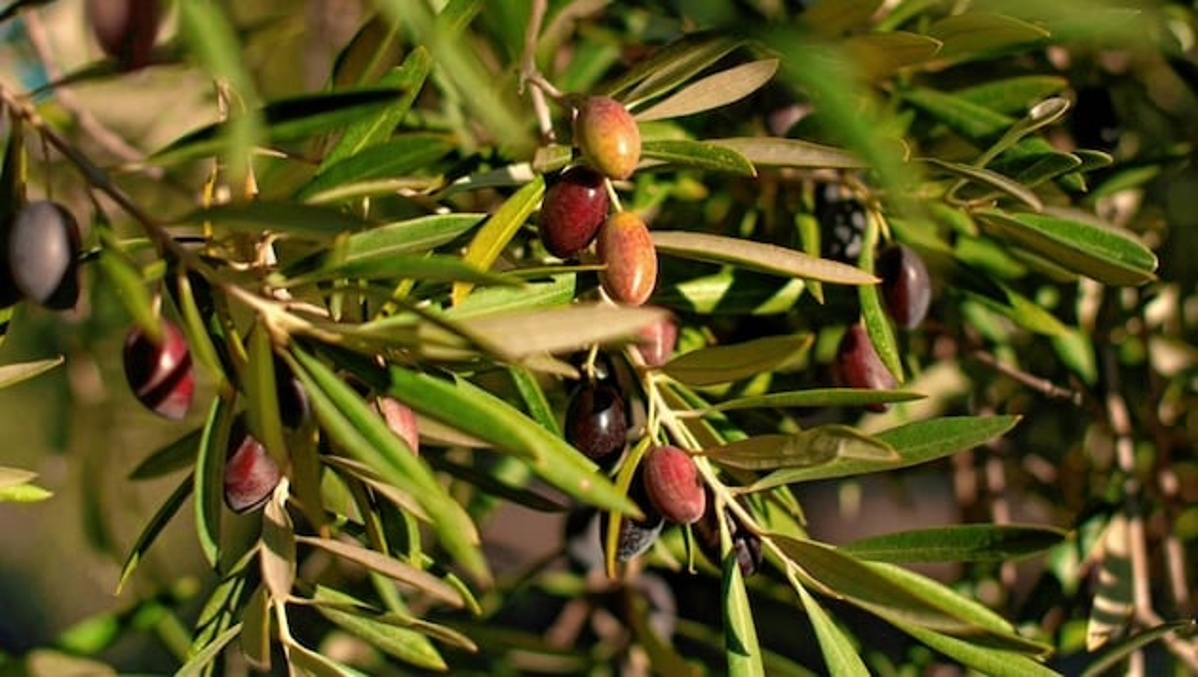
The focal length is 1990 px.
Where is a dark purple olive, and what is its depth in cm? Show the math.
Location: (160, 369)
Edge pixels: (139, 326), (177, 419)
Apparent span = sqrt((177 - 139)^2 + (419 - 326)^2) = 100 px
Real span ≈ 2.0 cm
Depth = focal length * real span / apparent span = 1990 * 2.0 / 100 = 39.8 cm
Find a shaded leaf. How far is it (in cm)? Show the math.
Location: (957, 542)
Edge pixels: (841, 548), (1065, 537)
Apparent span = sqrt((1065 - 841)^2 + (548 - 537)^2) = 224 px
Real span ≈ 5.0 cm
Depth = focal length * real span / apparent span = 1990 * 5.0 / 224 = 44.4 cm
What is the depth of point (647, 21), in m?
0.577
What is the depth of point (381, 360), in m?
0.391
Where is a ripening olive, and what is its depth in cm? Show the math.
Location: (46, 253)
Edge pixels: (38, 200), (56, 309)
Apparent span = sqrt((56 - 38)^2 + (309 - 200)^2) = 110 px
Real span ≈ 2.0 cm
Depth = focal length * real span / apparent span = 1990 * 2.0 / 110 = 36.2 cm
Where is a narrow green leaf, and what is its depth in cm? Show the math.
Location: (904, 445)
Edge pixels: (750, 489), (1018, 417)
Apparent span = sqrt((1018 - 750)^2 + (489 - 417)^2) = 278 px
Real span ≈ 6.0 cm
Depth = focal length * real span / apparent span = 1990 * 6.0 / 278 = 42.9 cm
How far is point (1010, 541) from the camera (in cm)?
42.9
